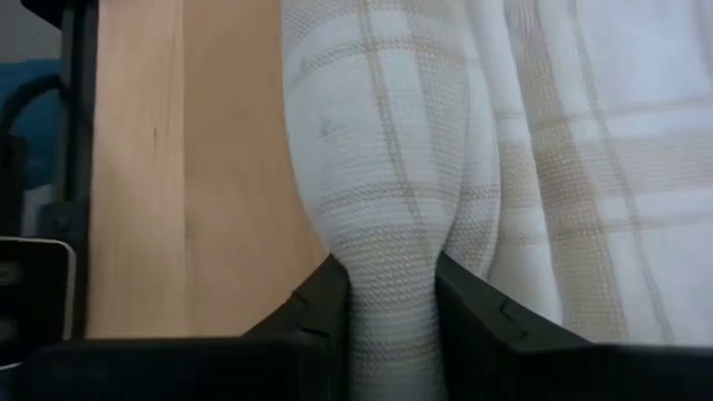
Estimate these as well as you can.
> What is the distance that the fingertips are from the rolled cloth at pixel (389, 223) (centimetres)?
2.6 cm
